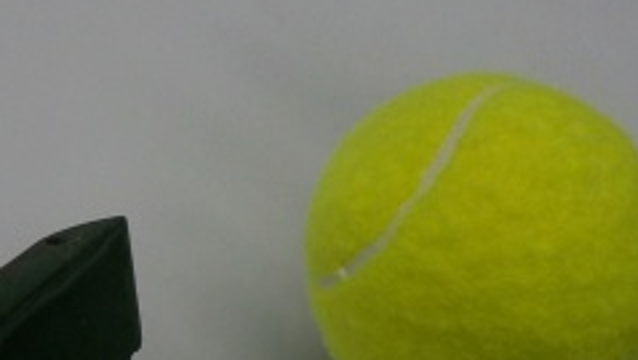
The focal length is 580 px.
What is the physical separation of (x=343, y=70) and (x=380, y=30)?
0.02 metres

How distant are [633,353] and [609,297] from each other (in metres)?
0.01

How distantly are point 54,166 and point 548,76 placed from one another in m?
0.14

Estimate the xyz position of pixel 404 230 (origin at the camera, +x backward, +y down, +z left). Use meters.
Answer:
(-0.085, 0.008, -0.013)

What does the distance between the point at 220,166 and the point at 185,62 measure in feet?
0.12

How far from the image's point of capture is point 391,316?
87 millimetres

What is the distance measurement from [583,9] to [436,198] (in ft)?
0.43

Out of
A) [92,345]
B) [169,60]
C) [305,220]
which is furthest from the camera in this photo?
[169,60]

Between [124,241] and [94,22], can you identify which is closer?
[124,241]

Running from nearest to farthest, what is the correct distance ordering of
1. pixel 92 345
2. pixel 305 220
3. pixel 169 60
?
pixel 92 345
pixel 305 220
pixel 169 60

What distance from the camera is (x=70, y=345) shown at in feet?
0.23

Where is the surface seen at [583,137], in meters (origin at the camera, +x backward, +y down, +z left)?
(-0.086, -0.007, -0.041)

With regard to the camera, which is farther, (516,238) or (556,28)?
(556,28)

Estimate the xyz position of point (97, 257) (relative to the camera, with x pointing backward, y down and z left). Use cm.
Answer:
(-7.9, 1.0, 2.9)

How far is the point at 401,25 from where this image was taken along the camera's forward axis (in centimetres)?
18.0

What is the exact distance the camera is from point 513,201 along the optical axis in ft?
0.27

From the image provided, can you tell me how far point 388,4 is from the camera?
18.4 centimetres

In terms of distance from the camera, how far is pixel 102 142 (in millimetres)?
163

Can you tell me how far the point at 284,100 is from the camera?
6.61 inches

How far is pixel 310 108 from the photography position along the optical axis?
0.17m

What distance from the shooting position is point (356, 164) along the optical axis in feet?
0.31

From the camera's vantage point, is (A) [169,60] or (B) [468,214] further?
(A) [169,60]

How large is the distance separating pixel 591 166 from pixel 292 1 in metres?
0.12
